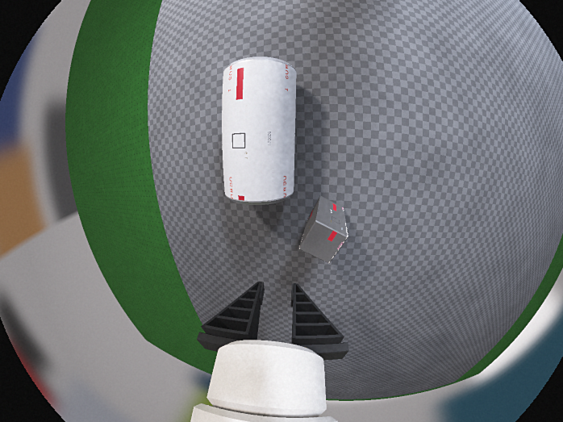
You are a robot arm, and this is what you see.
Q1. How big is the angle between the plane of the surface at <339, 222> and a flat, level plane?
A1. 90 deg

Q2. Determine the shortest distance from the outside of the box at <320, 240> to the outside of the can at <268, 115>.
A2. 1 inch

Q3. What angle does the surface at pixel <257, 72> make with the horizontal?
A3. 18 deg

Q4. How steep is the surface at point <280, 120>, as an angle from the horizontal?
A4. 51 deg

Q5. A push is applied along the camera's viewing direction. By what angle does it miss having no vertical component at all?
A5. 65 deg

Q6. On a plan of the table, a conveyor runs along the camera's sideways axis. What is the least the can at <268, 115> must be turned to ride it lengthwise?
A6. 90 deg

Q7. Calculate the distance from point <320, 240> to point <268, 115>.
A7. 4 inches

